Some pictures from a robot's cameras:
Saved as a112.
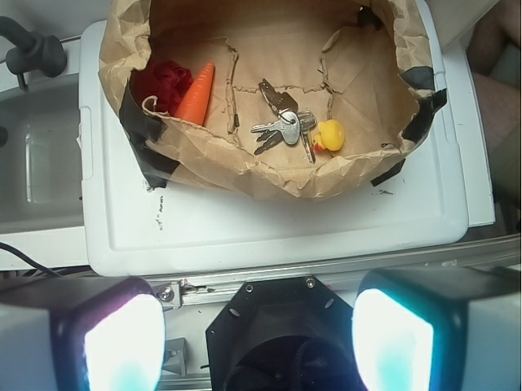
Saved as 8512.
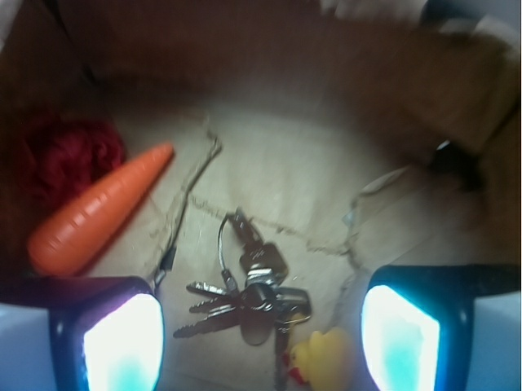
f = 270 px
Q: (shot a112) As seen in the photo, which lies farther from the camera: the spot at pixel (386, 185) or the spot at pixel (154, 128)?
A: The spot at pixel (386, 185).
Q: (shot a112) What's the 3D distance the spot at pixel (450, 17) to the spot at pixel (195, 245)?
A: Approximately 365 millimetres.
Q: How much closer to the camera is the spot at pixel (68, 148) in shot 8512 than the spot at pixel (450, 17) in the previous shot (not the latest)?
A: 129 millimetres.
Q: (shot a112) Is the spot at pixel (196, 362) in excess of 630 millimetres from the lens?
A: No.
